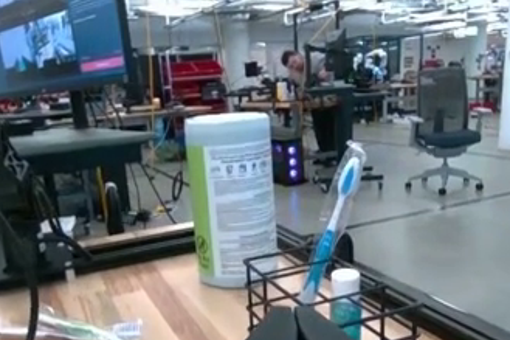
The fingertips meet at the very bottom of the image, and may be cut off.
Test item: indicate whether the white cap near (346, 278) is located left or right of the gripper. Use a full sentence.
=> To reach the white cap near (346, 278), the hand has to go right.
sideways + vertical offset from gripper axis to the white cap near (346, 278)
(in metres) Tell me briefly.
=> The gripper should go 0.069 m right and 0.115 m down.
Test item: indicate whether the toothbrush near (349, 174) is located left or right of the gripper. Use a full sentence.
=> To reach the toothbrush near (349, 174), the hand has to go right.
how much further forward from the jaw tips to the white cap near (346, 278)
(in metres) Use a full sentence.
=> Depth-wise, along the approach, the white cap near (346, 278) lies in front of the fingers by 0.268 m.
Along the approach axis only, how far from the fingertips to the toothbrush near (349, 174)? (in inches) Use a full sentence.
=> Counting only the direction the gripper points, the toothbrush near (349, 174) is ahead of the jaw tips by 12.0 in.
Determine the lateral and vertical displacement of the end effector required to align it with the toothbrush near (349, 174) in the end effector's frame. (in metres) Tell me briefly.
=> Move 0.073 m right and 0.039 m down.
